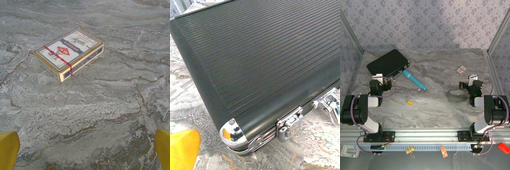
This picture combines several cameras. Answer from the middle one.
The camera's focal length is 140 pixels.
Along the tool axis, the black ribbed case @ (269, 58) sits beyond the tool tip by 6.4cm.
